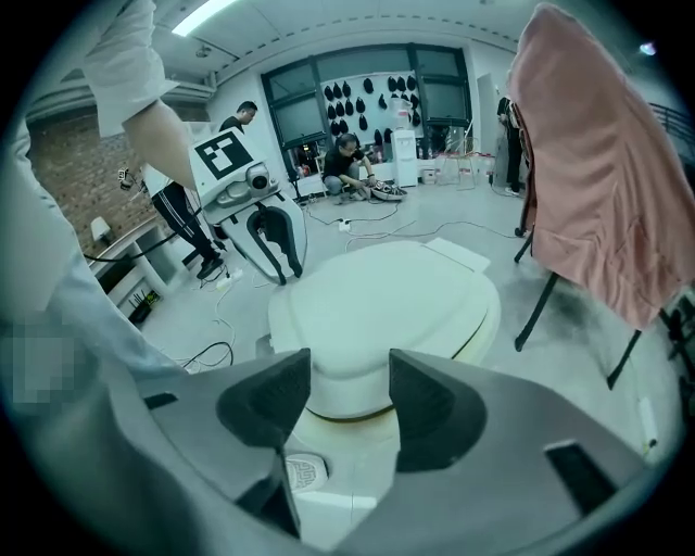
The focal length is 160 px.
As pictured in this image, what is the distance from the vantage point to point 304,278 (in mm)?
197

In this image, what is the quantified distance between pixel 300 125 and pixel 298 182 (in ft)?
3.645

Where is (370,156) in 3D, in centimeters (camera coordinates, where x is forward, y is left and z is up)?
(268.5, -38.6, 206.6)

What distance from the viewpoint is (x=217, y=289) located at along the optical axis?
108.3cm

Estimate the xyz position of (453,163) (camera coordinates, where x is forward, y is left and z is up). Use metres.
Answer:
(2.120, -1.667, 1.696)

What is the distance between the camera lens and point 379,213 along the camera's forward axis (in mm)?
1617

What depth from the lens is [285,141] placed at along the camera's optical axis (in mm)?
2545

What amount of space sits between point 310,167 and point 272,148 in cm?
82.0

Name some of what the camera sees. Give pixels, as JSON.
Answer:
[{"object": "lid", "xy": [379, 299]}]

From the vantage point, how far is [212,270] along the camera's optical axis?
1.343m

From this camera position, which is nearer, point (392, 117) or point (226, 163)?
point (226, 163)

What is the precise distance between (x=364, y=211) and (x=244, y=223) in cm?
171.2

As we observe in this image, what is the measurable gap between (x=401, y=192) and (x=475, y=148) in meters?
2.094

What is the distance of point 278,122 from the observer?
7.608 ft

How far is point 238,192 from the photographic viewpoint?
160 mm

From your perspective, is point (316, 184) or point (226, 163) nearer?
point (226, 163)

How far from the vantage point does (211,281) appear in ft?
3.913

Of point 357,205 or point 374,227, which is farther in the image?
point 357,205
